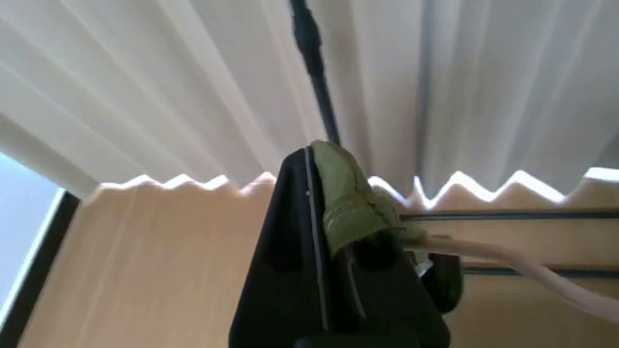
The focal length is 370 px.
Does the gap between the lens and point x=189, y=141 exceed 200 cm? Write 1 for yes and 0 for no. 0
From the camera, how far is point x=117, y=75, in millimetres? 869 mm
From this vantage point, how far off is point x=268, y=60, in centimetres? 82.4 cm
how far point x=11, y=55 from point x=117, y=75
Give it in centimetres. 25.6 cm
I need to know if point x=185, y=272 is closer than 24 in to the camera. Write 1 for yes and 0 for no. 0
